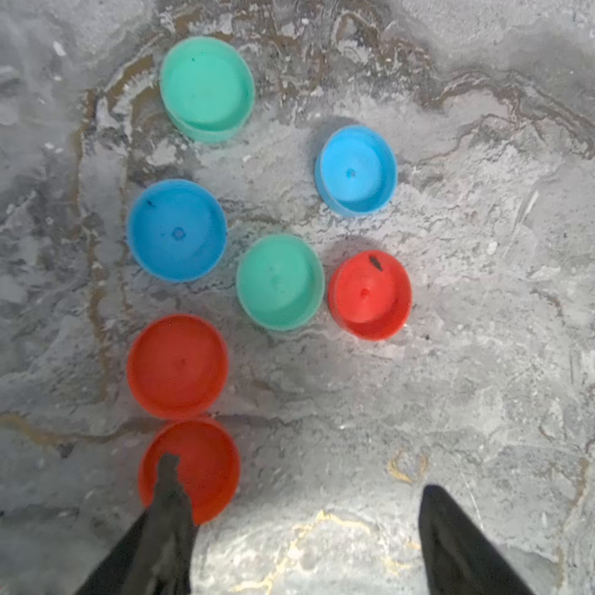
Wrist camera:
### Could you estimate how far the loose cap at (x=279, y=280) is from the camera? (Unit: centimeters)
About 12.4 centimeters.

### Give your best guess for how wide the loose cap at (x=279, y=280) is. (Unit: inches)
Maybe 1.1 inches.

